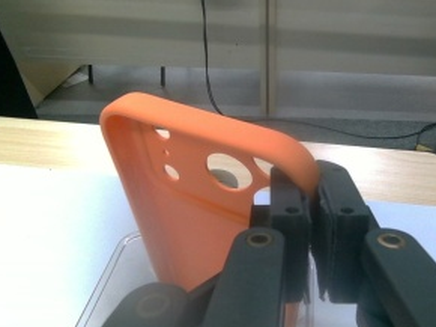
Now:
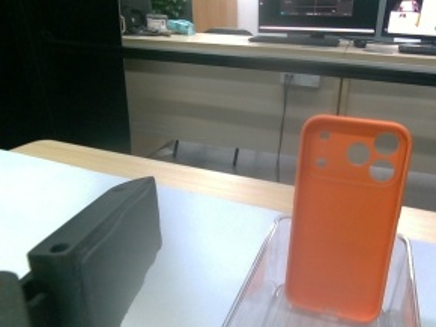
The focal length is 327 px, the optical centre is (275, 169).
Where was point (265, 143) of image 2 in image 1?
[191, 58]
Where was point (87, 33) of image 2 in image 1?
out of view
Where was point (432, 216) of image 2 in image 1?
[359, 152]
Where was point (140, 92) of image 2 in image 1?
[19, 6]
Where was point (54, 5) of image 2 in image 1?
out of view
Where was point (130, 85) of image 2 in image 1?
out of view
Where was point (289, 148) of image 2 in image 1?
[219, 61]
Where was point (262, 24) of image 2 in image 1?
out of view
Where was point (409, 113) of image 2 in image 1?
[346, 8]
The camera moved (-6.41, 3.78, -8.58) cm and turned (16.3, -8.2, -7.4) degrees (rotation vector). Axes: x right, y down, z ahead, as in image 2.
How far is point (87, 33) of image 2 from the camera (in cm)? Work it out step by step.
In image 1: out of view, so can't triangulate
Estimated depth ≈ 121.5 cm
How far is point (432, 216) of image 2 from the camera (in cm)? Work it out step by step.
In image 1: (359, 152)
Lens distortion: small
Corrected for the turn = (359, 152) rotated by (-16.3, 8.2, 7.4) degrees = (410, 263)
Disparity in y = 263 - 216 = 47 px
Pixels from centre = 263 - 169 = 94 px
Depth = (focal length * move down - pixels from centre * move ahead) / disparity = (327 * 3.78 - 94 * (-8.58)) / 47 = (1236.06 - (-806.52)) / 47 = 2042.58 / 47 = 43.5 cm
